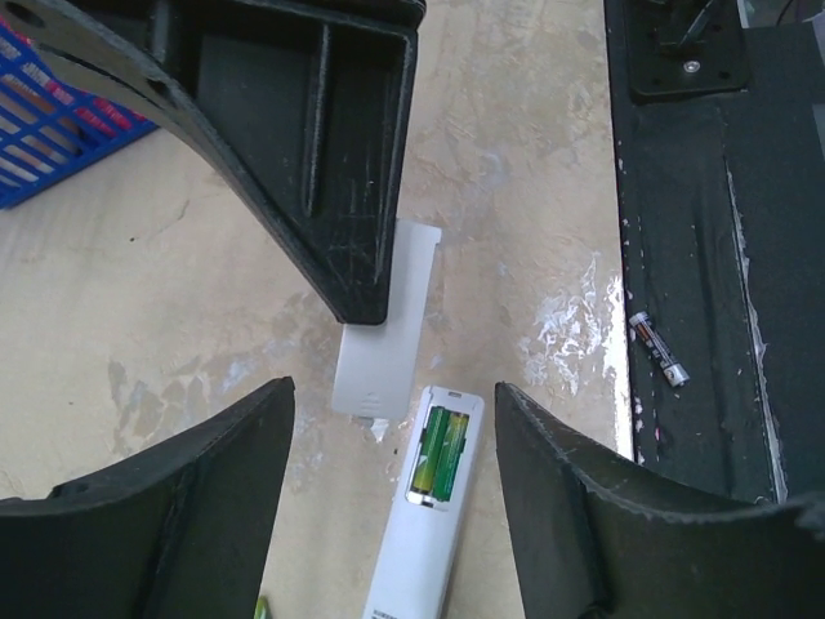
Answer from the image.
In the left-right direction, the blue basket seen at (x=58, y=128) is displaced from the claw by 260 mm left.
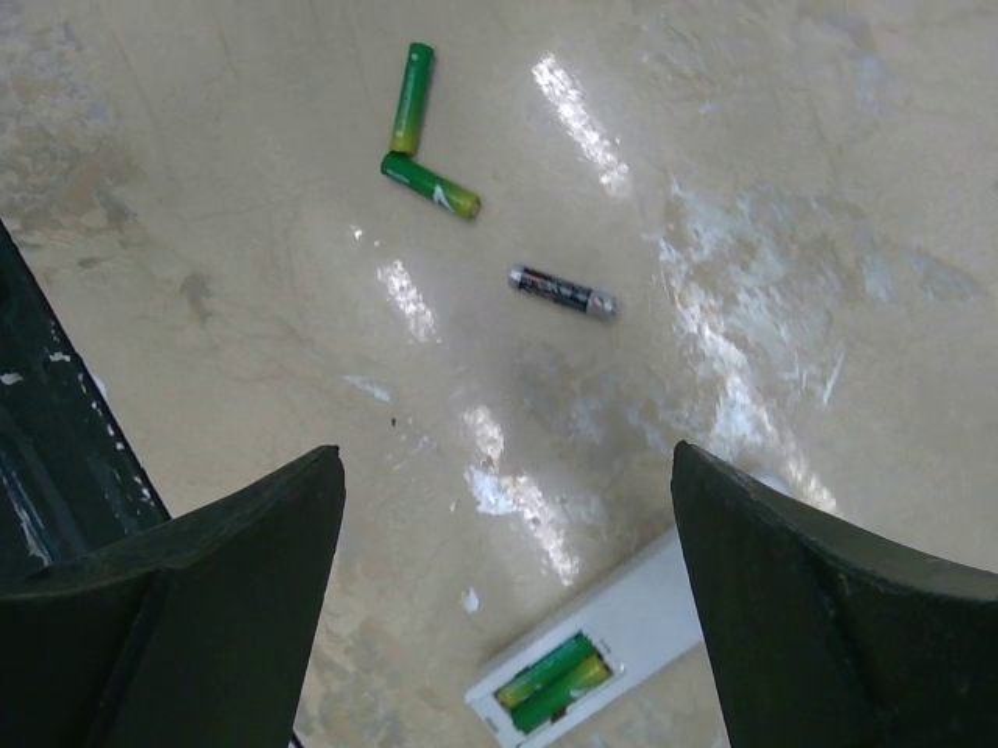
In the left-right direction, the dark battery seen at (x=532, y=281) is displaced from the claw by 9 mm right.
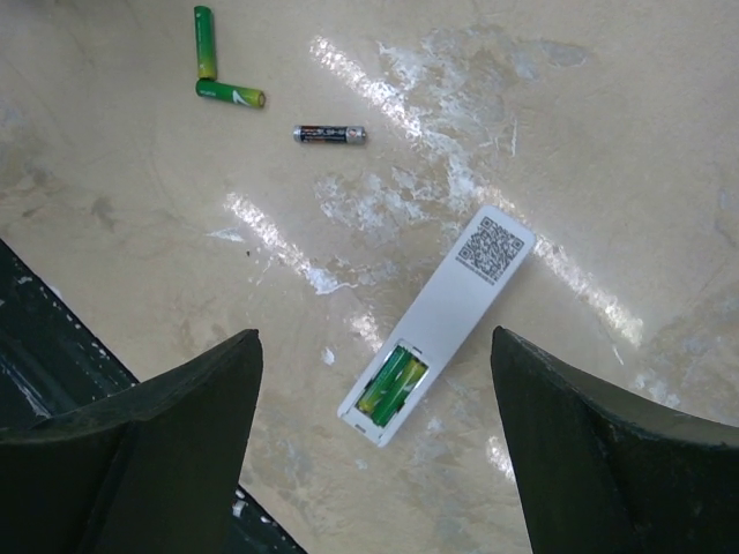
In the left-right direction, the black-on-white QR label seen at (x=493, y=247) is displaced from the claw by 62 mm right.
